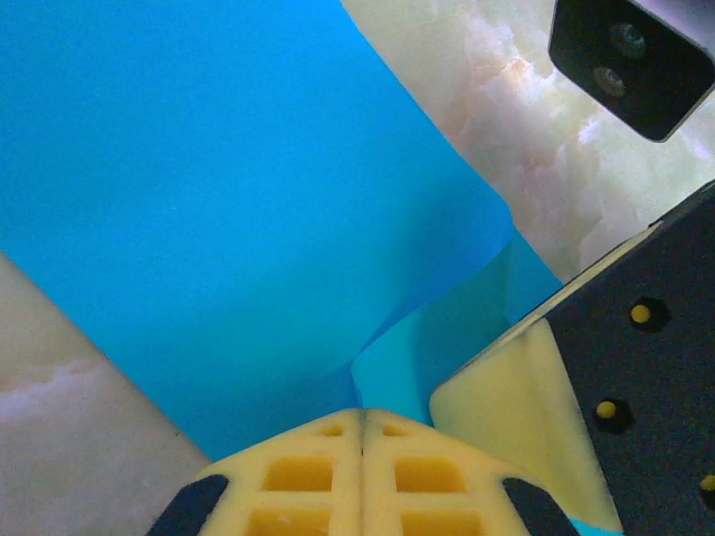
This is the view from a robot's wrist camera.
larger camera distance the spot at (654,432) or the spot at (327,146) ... the spot at (327,146)
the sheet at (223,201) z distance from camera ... 9.5 cm
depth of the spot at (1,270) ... 7.6 cm
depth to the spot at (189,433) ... 8.3 cm
